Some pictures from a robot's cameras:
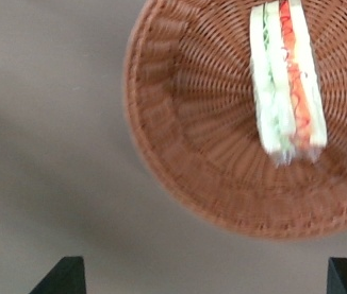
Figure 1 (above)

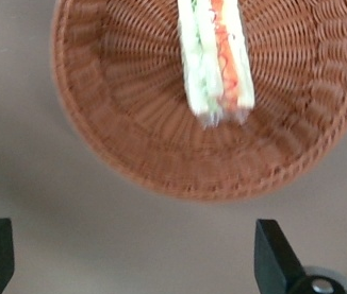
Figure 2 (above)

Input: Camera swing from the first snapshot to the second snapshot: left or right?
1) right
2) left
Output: 1
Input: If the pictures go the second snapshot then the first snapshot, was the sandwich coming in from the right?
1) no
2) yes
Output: 1
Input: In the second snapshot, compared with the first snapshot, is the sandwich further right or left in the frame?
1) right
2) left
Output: 2
